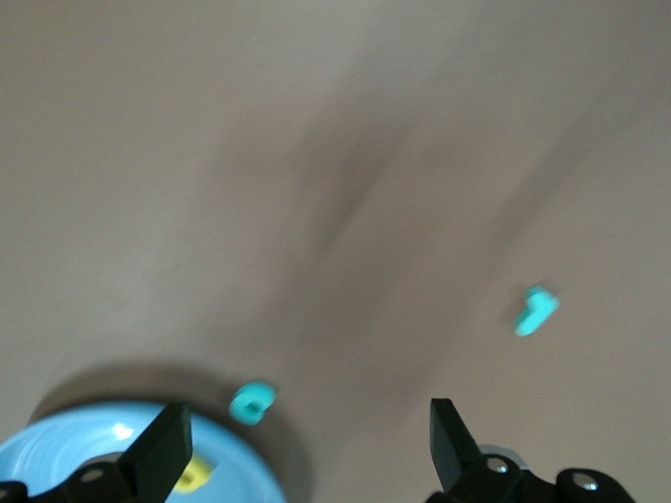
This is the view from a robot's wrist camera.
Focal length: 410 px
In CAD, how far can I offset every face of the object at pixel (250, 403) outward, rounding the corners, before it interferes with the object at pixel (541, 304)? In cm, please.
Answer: 15 cm.
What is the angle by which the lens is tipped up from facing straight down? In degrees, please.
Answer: 23°.
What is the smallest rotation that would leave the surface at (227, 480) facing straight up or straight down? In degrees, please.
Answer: 5°.
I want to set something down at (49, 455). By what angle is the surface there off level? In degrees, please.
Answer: 17°.
